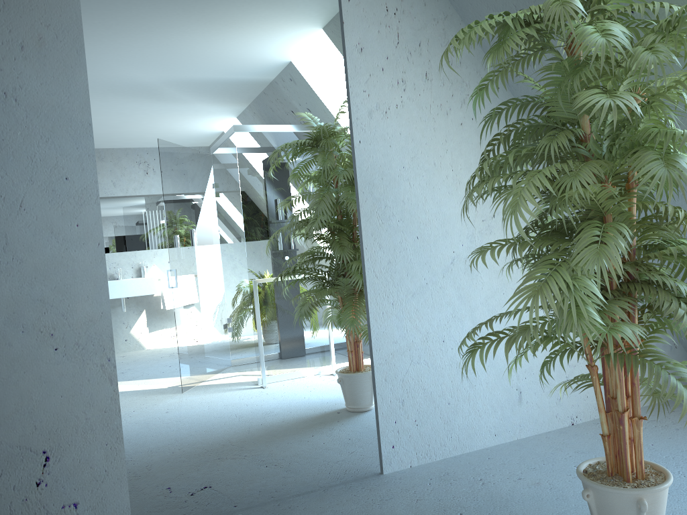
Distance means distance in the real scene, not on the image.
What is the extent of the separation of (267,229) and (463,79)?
1260mm

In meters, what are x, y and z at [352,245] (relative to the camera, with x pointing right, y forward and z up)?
(0.04, 2.73, 0.05)

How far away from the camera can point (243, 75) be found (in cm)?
254

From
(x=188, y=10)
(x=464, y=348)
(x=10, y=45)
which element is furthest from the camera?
(x=464, y=348)

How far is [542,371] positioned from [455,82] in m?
1.57

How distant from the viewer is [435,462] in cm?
285

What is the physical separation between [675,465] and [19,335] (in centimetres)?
272

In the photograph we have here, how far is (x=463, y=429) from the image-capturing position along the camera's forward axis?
9.60 ft

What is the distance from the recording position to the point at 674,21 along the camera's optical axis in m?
1.56

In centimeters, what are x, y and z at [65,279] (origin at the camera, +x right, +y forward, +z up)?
(-105, 225, -8)

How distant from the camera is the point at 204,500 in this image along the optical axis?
8.04ft

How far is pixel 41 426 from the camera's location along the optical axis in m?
2.21

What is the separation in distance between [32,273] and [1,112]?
1.96 ft

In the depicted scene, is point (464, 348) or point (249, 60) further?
point (464, 348)

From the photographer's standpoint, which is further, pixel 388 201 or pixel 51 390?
pixel 388 201

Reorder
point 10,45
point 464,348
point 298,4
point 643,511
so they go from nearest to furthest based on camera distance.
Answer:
point 643,511 → point 10,45 → point 298,4 → point 464,348

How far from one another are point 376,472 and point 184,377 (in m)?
1.01

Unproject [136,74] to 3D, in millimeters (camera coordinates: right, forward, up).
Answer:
(-825, 2371, 731)

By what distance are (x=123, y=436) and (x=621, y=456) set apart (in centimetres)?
179

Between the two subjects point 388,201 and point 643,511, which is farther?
point 388,201

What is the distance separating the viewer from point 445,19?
2.92 metres

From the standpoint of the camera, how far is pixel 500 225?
3.03 meters

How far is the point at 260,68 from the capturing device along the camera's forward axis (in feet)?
8.43
